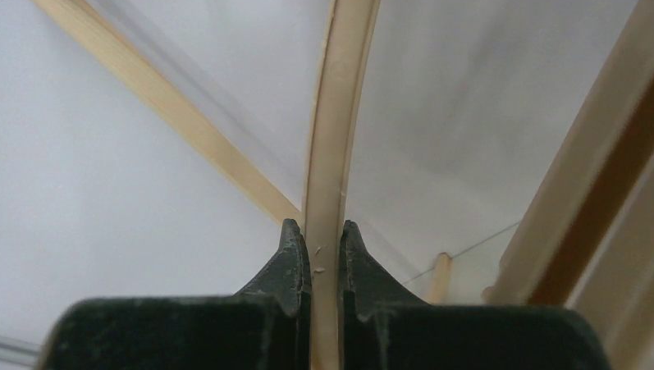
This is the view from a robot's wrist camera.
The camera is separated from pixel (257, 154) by 401 millimeters.
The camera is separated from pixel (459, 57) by 343 millimeters.
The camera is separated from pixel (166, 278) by 545 millimeters.
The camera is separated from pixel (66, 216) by 438 millimeters.
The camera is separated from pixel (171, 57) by 323 millimeters.
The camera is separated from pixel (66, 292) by 548 millimeters.
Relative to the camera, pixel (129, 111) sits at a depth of 354 millimeters.
